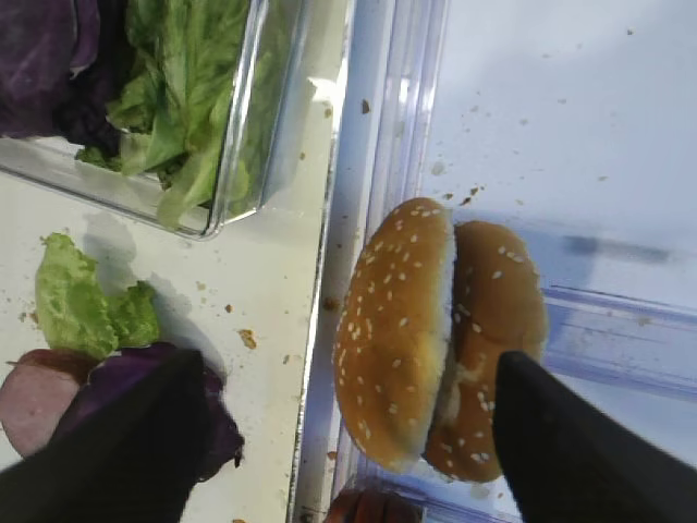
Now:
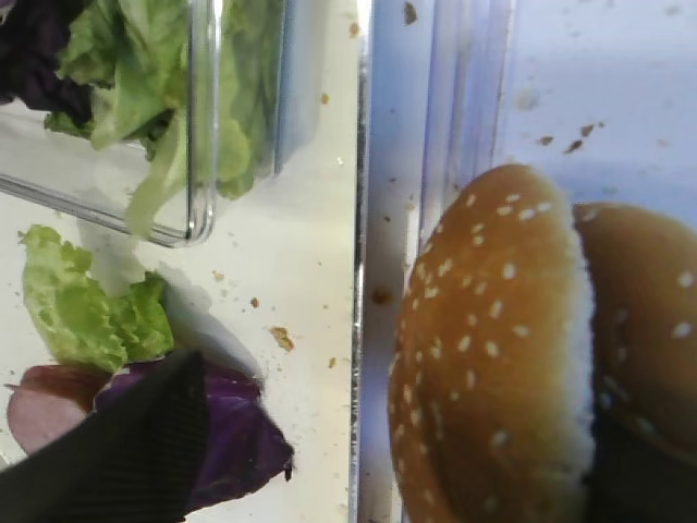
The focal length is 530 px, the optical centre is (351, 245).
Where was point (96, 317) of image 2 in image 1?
[96, 311]
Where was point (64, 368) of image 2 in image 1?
[61, 352]
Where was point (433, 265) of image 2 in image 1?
[372, 247]
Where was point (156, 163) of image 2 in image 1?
[173, 189]
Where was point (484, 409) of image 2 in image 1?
[398, 310]
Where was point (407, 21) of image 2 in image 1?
[363, 111]
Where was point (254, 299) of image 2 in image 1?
[228, 305]
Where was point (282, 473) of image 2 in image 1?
[232, 460]
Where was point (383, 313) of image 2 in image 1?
[331, 318]
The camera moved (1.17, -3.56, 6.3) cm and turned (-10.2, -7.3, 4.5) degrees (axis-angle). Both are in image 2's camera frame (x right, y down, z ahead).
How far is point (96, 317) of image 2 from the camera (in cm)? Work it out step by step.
Same point in image 1: (96, 311)
Lens distortion: small
With the camera's turn undone = (96, 311) rotated by (10.2, 7.3, -4.5) degrees = (179, 231)
Shift in y = 231 - 317 = -86 px
Pixels from centre = 231 - 245 = -14 px
Depth = (focal length · move down - pixels from centre · move ahead) / shift = (530 · (-3.56) - (-14) · 6.3) / (-86) = (-1886.8 - (-88.2)) / (-86) = -1798.6 / (-86) = 20.9 cm
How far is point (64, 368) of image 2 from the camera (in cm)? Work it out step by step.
Same point in image 1: (61, 352)
Lens distortion: small
With the camera's turn undone = (61, 352) rotated by (10.2, 7.3, -4.5) degrees = (154, 271)
Shift in y = 271 - 368 = -97 px
Pixels from centre = 271 - 245 = 26 px
Depth = (focal length · move down - pixels from centre · move ahead) / shift = (530 · (-3.56) - 26 · 6.3) / (-97) = (-1886.8 - 163.8) / (-97) = -2050.6 / (-97) = 21.1 cm
